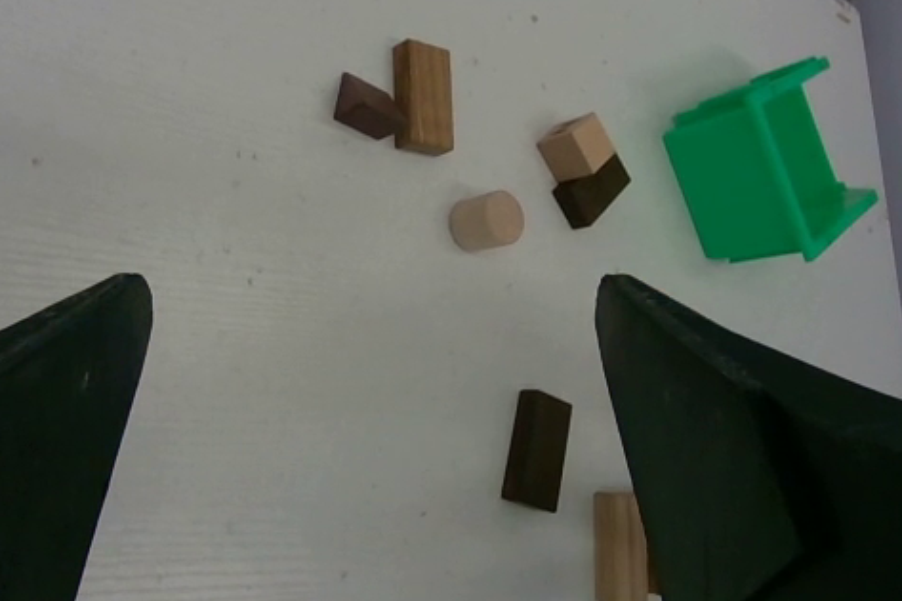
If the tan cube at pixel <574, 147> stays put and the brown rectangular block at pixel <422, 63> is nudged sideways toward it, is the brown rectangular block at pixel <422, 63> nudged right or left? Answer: Right
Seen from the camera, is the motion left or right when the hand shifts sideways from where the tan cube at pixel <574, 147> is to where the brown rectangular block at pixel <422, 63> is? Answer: Left
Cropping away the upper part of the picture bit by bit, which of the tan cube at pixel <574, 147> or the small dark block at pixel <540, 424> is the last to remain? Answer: The small dark block
